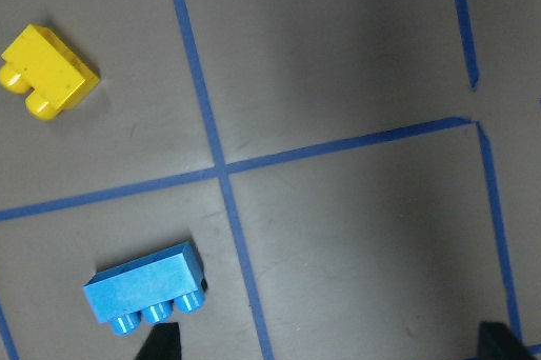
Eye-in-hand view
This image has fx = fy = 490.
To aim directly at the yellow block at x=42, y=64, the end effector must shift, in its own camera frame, up.
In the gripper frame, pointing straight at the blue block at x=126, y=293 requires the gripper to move down.
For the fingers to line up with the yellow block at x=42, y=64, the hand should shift 21.9cm left.
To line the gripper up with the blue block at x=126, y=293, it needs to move 16.1cm left.
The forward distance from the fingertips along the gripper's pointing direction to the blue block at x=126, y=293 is 25.8cm.
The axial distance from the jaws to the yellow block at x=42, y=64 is 24.8cm.
